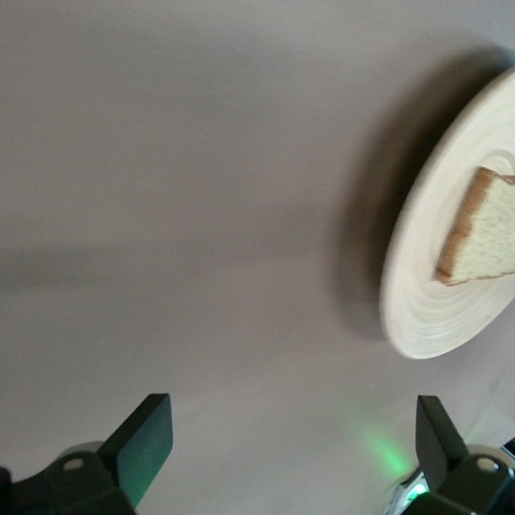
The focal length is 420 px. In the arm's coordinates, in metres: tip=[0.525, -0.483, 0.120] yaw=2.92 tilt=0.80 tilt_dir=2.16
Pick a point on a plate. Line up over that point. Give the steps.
Plate: pixel (436, 311)
Going straight down, the gripper lands at: (181, 280)
Offset right in the picture ≈ 0.221 m
Offset up in the picture ≈ -0.130 m
Picture right, in the arm's axes = (cos(yaw), sin(yaw)) = (cos(2.92), sin(2.92)) = (-0.976, 0.220)
Picture up, in the arm's axes = (-sin(yaw), cos(yaw)) = (-0.220, -0.976)
Move = offset right × picture right + offset up × picture up = 0.221 × (-0.976, 0.220) + (-0.130) × (-0.220, -0.976) = (-0.187, 0.175) m
Target = tip + move = (0.525, -0.483) + (-0.187, 0.175) = (0.338, -0.308) m
Distance to move = √((-0.187)² + 0.175²) = 0.256 m
Lined up before moving (within 0.02 m)? 0.256 ≥ 0.02, so no
